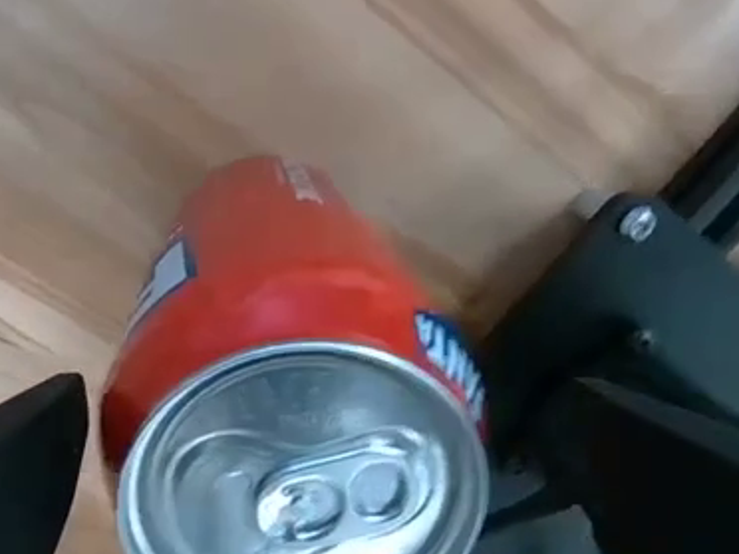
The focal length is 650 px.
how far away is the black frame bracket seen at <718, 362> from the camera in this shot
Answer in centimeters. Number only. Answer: 22
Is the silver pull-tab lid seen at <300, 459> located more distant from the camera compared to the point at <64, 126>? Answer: no
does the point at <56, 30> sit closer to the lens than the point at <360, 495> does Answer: no
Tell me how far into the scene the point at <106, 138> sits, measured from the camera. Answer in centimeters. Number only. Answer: 18
